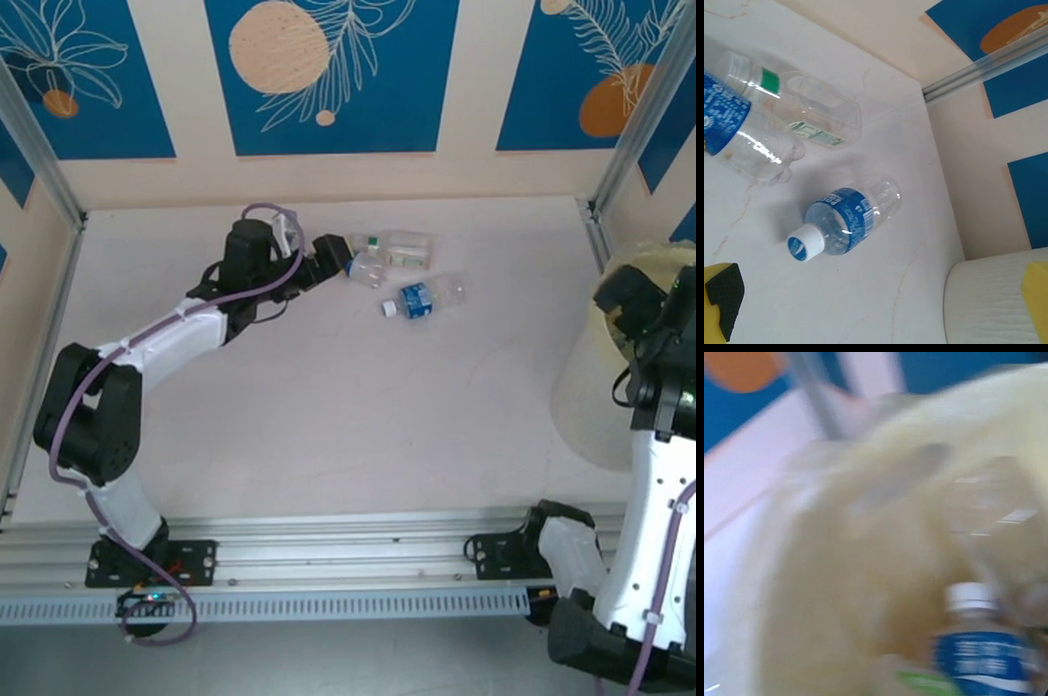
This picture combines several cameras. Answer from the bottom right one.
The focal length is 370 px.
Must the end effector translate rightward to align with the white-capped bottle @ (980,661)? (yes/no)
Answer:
Yes.
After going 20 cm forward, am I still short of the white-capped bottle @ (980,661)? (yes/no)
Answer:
No.
